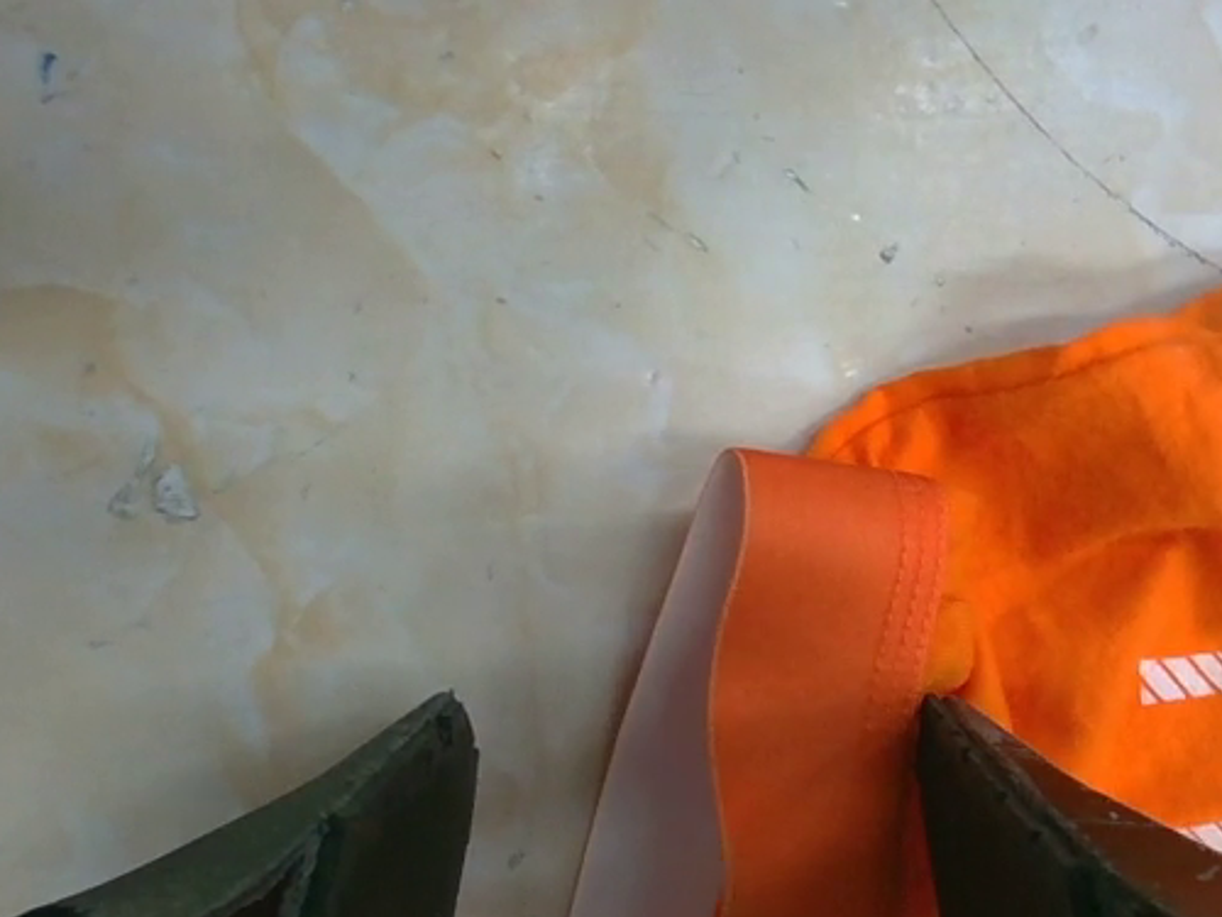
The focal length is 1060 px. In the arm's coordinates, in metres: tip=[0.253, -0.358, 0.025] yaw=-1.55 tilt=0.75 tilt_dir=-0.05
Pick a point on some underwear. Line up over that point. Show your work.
Underwear: at (1132, 531)
Where the gripper would land: (694, 723)
Error right in the picture ~ 0.064 m
Error up in the picture ~ 0.027 m
Picture right, in the arm's axes = (cos(yaw), sin(yaw)) = (cos(-1.55), sin(-1.55)) = (0.021, -1.000)
Picture up, in the arm's axes = (-sin(yaw), cos(yaw)) = (1.000, 0.021)
Move = error right * picture right + error up * picture up = 0.064 * (0.021, -1.000) + 0.027 * (1.000, 0.021) = (0.028, -0.063) m
New position = tip + move = (0.253, -0.358) + (0.028, -0.063) = (0.281, -0.421) m
Distance to move = sqrt(0.028**2 + (-0.063)**2) = 0.069 m
Lined up before moving (within 0.02 m)? 0.069 >= 0.02, so no
